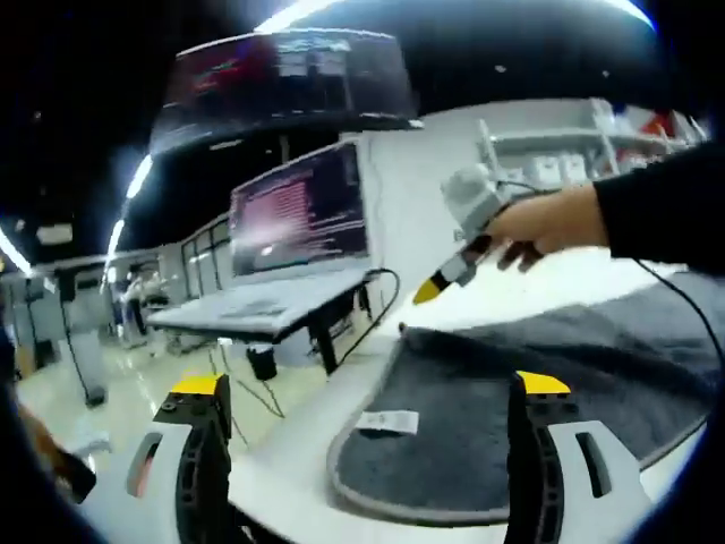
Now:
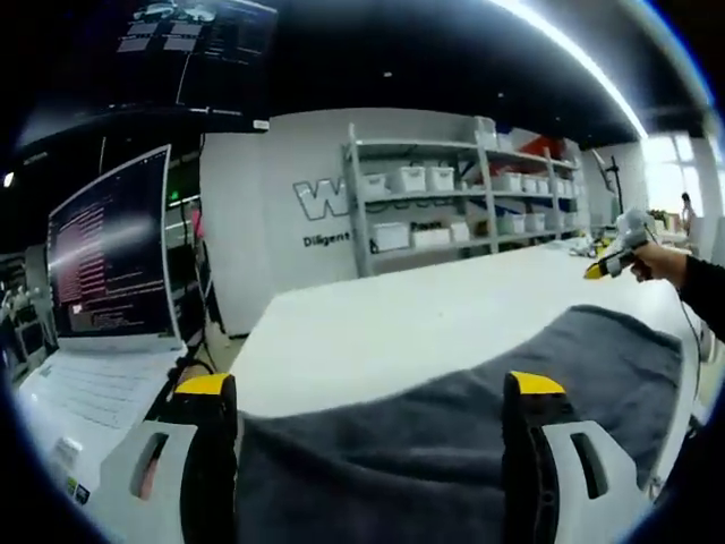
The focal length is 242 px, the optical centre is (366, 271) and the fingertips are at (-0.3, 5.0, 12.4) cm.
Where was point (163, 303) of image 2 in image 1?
[362, 235]
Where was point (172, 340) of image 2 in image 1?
[366, 260]
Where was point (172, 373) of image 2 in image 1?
[367, 274]
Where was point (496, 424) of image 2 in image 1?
[601, 332]
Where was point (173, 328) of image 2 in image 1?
[369, 251]
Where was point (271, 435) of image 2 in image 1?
[431, 334]
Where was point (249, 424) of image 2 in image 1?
[414, 330]
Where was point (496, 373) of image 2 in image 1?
[606, 306]
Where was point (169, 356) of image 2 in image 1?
[362, 269]
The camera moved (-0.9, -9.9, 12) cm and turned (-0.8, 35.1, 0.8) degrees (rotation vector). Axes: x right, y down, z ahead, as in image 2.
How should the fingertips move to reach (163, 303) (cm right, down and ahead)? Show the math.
In image 1: (362, 235)
Lens distortion: too large to triangulate
Depth: about 19.0 cm
Right of the camera: about -22.0 cm
Down from the camera: about 3.5 cm
From the fingertips = (right, down, depth) - fingertips = (-22.0, 3.5, 19.0) - (-0.3, 5.0, 12.4) = (-21.7, -1.5, 6.6) cm
Is that point where the fingertips would close? no
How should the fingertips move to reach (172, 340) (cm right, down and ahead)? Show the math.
In image 1: (366, 260)
Lens distortion: too large to triangulate
Depth: about 19.2 cm
Right of the camera: about -21.3 cm
Down from the camera: about 7.6 cm
From the fingertips = (right, down, depth) - fingertips = (-21.3, 7.6, 19.2) - (-0.3, 5.0, 12.4) = (-21.0, 2.6, 6.8) cm
Is that point where the fingertips would close? no
